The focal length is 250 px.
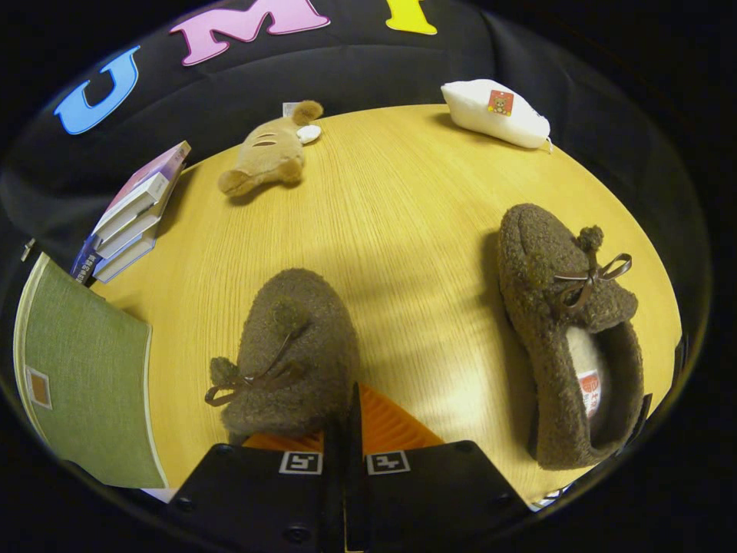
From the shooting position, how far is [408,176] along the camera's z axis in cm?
28.1

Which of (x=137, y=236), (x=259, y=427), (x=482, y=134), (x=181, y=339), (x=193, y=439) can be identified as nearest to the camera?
(x=259, y=427)

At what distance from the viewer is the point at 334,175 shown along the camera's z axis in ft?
1.012

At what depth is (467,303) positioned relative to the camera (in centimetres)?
17.9

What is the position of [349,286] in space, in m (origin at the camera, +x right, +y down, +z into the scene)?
(-0.015, 0.009, 0.205)

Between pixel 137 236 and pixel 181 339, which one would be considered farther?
pixel 137 236

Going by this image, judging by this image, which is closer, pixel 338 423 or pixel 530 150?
pixel 338 423

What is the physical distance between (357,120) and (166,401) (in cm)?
62.2

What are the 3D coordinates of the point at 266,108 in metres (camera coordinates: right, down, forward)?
(-0.233, -0.477, 0.445)

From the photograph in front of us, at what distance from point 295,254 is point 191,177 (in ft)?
1.453

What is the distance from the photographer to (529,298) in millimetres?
132

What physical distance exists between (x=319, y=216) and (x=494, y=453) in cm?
29.4

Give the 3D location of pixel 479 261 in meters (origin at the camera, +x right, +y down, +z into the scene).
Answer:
(0.094, -0.015, 0.198)

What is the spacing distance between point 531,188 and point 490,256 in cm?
14.9

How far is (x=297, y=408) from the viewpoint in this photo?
0.091 metres

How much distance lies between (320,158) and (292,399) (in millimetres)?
374

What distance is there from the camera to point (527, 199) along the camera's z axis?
234 mm

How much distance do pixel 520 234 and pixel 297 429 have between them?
18.3 cm

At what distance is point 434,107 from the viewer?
43.8cm

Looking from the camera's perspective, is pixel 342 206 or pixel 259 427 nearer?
pixel 259 427

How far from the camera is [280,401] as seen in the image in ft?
0.306

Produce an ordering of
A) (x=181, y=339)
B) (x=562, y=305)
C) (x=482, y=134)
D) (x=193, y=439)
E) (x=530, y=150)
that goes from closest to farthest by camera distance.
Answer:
(x=562, y=305)
(x=193, y=439)
(x=181, y=339)
(x=530, y=150)
(x=482, y=134)

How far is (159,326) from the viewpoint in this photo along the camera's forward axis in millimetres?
214
